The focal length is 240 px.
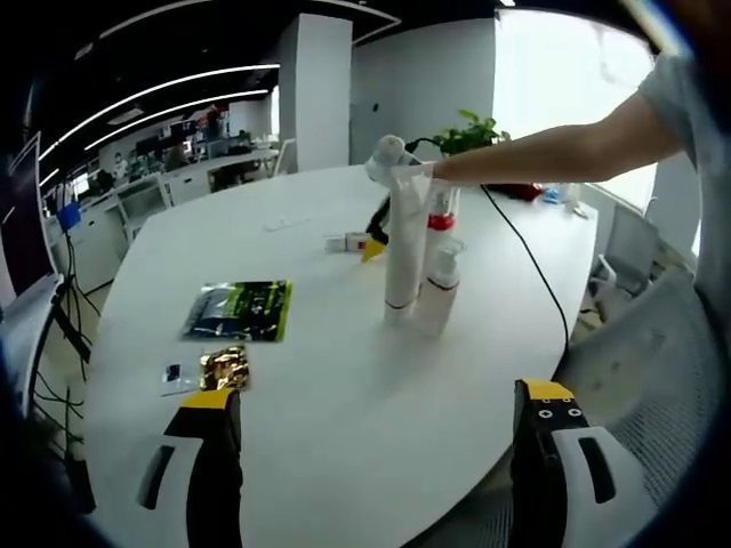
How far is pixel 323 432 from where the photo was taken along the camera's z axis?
182 millimetres

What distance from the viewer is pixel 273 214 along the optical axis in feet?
1.985

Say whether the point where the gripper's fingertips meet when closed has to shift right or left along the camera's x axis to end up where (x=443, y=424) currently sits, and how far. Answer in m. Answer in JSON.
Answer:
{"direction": "right", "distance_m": 0.072}

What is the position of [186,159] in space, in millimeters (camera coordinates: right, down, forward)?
(-3013, -1887, 2783)

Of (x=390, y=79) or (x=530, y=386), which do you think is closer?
(x=530, y=386)

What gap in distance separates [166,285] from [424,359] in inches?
18.11

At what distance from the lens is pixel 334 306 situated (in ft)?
1.054

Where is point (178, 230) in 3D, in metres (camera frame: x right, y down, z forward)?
(-0.573, -0.132, 0.549)

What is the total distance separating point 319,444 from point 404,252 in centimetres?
19.9

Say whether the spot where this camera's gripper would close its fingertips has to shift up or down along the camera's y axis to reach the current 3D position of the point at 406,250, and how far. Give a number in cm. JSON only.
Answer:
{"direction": "up", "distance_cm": 7.3}

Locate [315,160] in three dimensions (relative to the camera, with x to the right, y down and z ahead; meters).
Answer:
(-0.664, -1.393, 2.687)

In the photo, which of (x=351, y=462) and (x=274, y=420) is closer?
(x=351, y=462)

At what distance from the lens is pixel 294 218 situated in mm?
576

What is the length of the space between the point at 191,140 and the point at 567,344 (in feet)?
16.911

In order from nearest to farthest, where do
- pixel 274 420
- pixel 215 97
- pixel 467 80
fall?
pixel 274 420, pixel 467 80, pixel 215 97

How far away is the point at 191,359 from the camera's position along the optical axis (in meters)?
0.225

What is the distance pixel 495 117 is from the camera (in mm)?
1852

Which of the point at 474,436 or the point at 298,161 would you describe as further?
the point at 298,161

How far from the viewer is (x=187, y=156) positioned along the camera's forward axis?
2818 millimetres

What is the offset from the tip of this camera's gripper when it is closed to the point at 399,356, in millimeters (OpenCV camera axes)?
(35, 41, 132)

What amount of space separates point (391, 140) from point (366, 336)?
0.264 m

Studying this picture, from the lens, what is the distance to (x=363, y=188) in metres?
0.815

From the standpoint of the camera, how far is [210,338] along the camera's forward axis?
256mm

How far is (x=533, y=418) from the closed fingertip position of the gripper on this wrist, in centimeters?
8.9

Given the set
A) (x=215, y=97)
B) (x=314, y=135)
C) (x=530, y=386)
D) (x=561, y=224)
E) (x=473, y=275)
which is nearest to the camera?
(x=530, y=386)

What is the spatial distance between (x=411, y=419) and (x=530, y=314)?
0.248 meters

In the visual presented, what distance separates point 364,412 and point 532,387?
0.533 feet
